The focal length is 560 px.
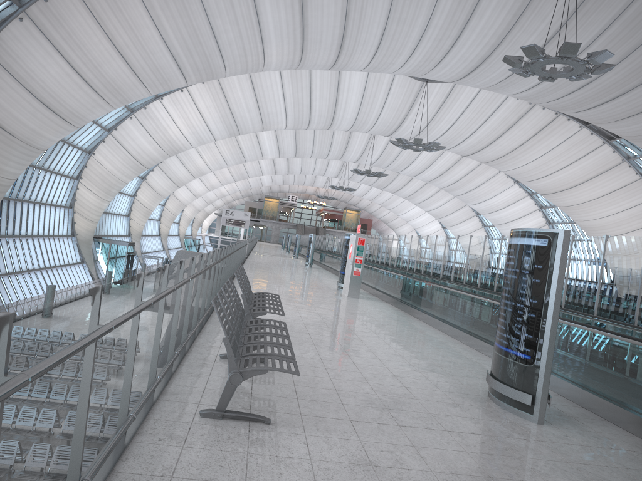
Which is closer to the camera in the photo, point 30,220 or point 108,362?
point 108,362

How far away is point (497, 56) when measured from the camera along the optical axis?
28.2 meters

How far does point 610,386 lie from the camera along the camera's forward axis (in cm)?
603

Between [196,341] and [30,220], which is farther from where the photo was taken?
[30,220]

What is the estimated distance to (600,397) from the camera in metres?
6.04

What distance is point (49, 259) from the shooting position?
38.8 metres

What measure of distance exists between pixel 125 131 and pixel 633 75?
33098mm

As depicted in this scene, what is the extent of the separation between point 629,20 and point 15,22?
85.3 ft

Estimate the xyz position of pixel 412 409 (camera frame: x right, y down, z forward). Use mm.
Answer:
(862, 1586, 5220)

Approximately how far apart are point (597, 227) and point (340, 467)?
2074 inches

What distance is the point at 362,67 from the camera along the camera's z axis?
31.7 m

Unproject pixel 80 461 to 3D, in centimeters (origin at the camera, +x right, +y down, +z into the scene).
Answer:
(-115, 106, 266)

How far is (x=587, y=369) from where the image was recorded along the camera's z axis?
6.48 m

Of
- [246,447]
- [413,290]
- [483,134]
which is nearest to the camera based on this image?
[246,447]

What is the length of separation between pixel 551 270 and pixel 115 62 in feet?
80.8

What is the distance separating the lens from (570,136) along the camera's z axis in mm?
43207

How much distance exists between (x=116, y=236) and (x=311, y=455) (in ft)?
189

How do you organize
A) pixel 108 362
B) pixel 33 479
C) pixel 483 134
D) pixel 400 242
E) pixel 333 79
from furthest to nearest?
pixel 483 134 → pixel 333 79 → pixel 400 242 → pixel 108 362 → pixel 33 479

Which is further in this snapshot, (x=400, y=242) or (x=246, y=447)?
(x=400, y=242)

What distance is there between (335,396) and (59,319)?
3456 mm

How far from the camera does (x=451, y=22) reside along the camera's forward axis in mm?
25940

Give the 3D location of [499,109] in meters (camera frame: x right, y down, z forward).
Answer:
(13.65, -9.97, 42.41)

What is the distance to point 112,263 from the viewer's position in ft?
162
